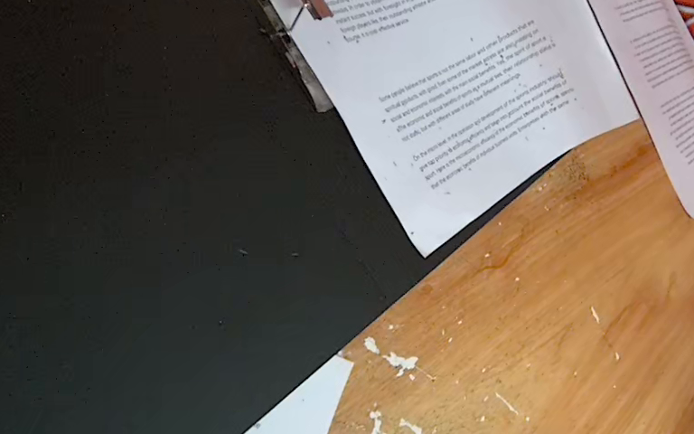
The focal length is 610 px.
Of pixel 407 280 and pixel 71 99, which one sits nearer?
pixel 71 99

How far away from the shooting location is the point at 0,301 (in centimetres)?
27.6

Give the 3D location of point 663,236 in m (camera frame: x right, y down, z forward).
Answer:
(0.270, 0.015, 0.471)

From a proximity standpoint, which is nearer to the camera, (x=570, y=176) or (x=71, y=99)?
(x=71, y=99)

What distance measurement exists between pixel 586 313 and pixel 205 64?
0.28 metres

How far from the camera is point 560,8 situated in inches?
19.19

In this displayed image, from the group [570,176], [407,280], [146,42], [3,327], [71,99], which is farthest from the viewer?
[570,176]

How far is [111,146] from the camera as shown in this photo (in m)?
0.31

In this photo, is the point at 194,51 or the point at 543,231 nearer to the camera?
the point at 194,51

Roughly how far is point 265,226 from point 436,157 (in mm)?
118

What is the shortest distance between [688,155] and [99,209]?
1.576 ft

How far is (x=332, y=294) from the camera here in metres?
0.33

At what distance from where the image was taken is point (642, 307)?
43.6 cm

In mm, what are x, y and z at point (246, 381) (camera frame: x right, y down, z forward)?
(-42, 71, 302)

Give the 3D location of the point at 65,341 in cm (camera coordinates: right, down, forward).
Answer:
(-10.4, 4.7, 28.0)

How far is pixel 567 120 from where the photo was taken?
0.45 meters

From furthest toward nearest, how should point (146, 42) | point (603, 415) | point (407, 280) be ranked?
1. point (603, 415)
2. point (407, 280)
3. point (146, 42)

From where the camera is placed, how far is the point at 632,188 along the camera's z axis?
0.47 m

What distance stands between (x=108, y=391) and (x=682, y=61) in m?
0.56

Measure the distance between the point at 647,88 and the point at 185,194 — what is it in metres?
0.41

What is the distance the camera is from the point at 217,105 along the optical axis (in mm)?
335

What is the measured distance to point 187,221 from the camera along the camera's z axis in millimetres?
312

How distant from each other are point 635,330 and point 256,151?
0.30 meters
